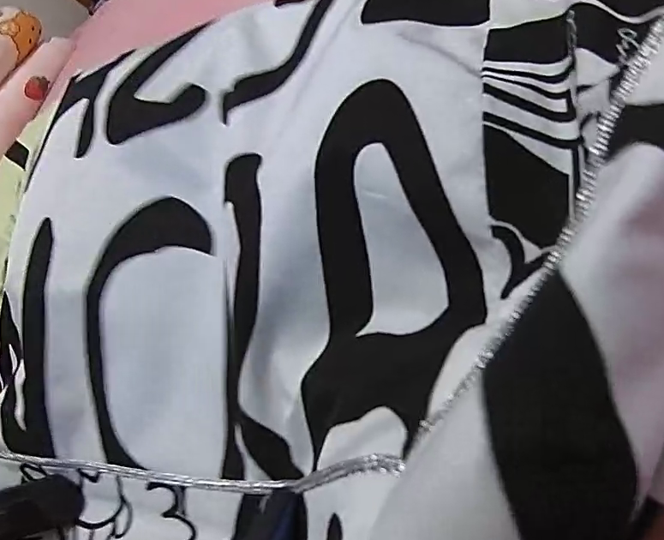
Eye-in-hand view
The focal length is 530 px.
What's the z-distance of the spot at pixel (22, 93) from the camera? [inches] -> 45.6
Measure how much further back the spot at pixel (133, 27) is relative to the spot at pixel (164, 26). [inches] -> 7.6
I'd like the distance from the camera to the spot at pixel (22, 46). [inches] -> 46.8
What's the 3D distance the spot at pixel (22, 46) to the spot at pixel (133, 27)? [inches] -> 28.5
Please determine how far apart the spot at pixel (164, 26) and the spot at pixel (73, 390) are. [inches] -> 21.4
